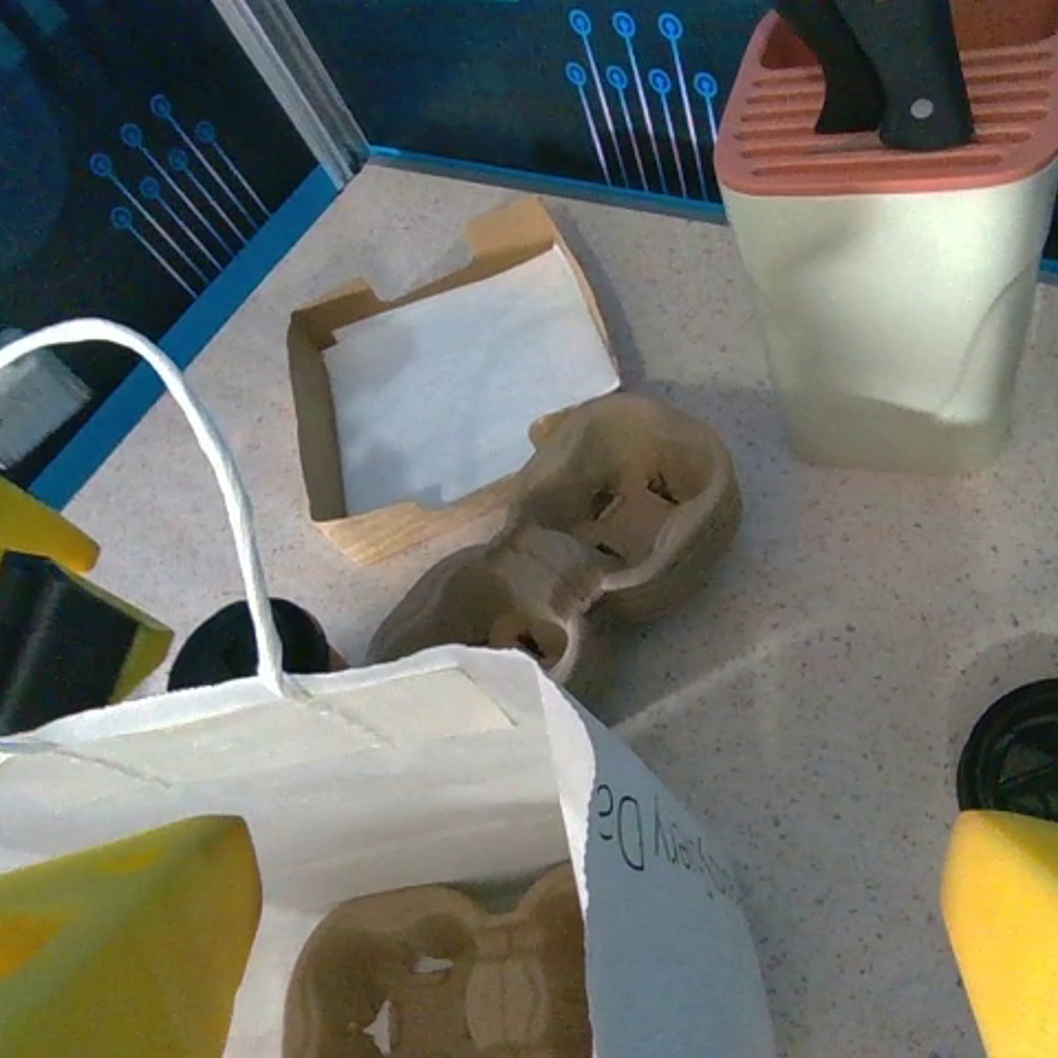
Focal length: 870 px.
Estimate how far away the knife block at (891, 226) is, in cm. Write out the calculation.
True span ~ 12.4 cm
Edges: (726, 210), (1042, 242)
Span in the image = sqrt((1042 - 726)**2 + (242 - 210)**2) = 318 px
Depth = focal length * true span / span in the image = 870 * 12.4 / 318 = 33.9 cm
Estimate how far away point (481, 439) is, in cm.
58.0
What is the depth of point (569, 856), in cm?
38.4
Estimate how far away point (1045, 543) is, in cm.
43.6
